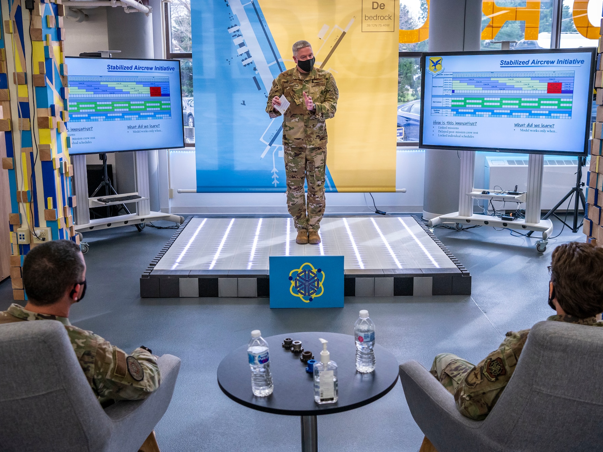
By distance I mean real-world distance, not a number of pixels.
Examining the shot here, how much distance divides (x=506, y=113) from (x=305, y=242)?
2.39 metres

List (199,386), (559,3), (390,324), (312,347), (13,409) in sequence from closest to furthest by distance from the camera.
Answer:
(13,409) → (312,347) → (199,386) → (390,324) → (559,3)

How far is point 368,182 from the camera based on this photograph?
656 cm

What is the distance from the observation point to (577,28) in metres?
6.81

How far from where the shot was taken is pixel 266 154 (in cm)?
656

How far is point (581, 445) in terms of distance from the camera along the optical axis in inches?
65.0

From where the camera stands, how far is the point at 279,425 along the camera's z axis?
271 centimetres

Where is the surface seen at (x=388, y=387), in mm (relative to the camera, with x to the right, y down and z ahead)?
(292, 542, 1980)

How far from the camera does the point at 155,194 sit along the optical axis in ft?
22.4

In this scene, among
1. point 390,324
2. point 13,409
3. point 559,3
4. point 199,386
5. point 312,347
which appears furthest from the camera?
point 559,3

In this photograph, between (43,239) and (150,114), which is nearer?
(43,239)

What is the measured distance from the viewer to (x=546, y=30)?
6.82 meters

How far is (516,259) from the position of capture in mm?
5367

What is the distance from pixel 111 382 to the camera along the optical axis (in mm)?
1824

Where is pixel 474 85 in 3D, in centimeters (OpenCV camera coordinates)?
(170, -138, 582)

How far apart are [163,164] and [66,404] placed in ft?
18.3

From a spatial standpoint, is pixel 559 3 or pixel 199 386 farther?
pixel 559 3

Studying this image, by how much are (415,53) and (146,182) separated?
11.1 ft

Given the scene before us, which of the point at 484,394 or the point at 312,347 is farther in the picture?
the point at 312,347

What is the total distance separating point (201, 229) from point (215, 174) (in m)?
1.01

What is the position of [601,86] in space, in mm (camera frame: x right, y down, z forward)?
(1564, -730, 3085)

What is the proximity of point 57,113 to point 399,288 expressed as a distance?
276 centimetres

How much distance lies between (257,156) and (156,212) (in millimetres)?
1299
